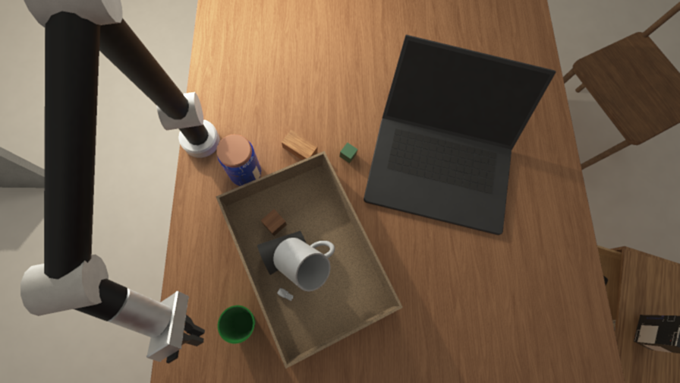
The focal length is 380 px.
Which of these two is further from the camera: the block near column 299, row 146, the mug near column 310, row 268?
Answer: the block
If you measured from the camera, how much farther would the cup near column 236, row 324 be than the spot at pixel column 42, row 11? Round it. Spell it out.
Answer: forty-two centimetres
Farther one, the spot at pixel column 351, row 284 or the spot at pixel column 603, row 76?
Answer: the spot at pixel column 603, row 76
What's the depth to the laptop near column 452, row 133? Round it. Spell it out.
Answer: ninety-seven centimetres
